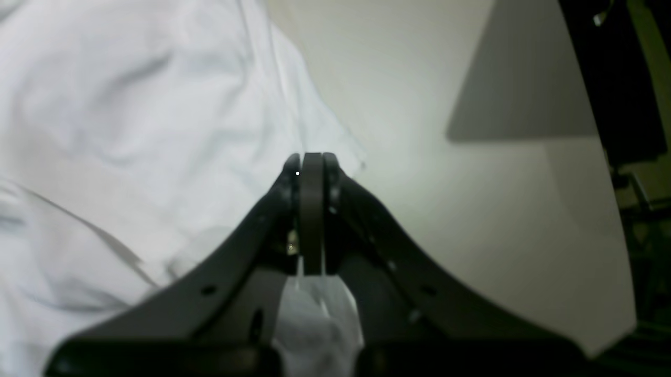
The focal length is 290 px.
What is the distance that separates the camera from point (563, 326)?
230 mm

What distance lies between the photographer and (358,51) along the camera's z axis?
8.30 inches

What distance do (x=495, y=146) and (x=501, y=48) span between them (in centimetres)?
8.8

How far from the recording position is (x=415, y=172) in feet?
0.698

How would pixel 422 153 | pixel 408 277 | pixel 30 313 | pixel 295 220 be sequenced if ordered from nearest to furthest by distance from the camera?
pixel 408 277, pixel 295 220, pixel 30 313, pixel 422 153

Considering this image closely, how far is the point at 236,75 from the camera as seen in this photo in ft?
0.610

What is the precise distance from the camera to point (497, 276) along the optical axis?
0.220m

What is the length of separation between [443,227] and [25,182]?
25.6 cm

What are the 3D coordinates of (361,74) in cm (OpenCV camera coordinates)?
(1.9, -8.3, 20.9)

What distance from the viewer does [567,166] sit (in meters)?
0.251

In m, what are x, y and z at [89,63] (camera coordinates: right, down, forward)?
(-0.144, -0.073, 0.166)

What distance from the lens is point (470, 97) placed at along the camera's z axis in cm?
23.2

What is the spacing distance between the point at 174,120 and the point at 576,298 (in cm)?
33.3

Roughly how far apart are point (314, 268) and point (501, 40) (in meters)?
0.262

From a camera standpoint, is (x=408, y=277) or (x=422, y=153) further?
(x=422, y=153)

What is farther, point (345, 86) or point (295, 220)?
point (345, 86)

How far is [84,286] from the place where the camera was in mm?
153

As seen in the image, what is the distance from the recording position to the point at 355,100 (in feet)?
0.676

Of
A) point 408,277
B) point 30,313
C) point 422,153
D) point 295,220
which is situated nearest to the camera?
point 408,277

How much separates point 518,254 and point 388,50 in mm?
189

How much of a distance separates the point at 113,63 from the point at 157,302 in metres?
0.179

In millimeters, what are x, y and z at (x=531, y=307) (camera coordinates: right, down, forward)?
(153, 93, 224)
